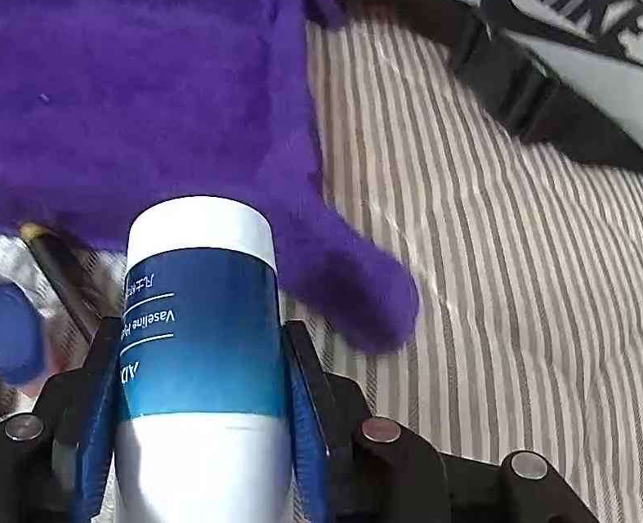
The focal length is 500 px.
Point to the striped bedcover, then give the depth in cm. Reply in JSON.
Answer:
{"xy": [520, 304], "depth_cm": 20.8}

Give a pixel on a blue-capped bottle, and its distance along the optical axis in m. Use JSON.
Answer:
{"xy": [10, 333], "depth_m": 0.130}

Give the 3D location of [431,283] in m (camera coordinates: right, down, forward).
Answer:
(0.046, 0.010, 0.207)

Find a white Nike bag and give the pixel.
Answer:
(627, 18)

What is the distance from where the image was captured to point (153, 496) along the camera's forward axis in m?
0.081

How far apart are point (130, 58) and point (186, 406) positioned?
0.231 metres

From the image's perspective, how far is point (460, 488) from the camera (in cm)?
7.5

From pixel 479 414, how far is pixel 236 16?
256 millimetres

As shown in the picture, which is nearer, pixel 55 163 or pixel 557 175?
pixel 55 163

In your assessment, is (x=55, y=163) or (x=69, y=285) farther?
(x=55, y=163)

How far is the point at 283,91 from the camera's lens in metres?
0.214

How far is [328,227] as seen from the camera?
0.169 m

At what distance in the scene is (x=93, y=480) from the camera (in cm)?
7.0

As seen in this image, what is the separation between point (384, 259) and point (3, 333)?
0.129 metres

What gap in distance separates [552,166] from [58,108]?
0.273 m

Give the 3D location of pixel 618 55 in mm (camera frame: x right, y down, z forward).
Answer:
(188, -112, 247)

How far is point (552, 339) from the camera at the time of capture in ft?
0.660

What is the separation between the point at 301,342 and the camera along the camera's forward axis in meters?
0.108

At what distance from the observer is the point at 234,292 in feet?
0.334

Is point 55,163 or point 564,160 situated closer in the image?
point 55,163
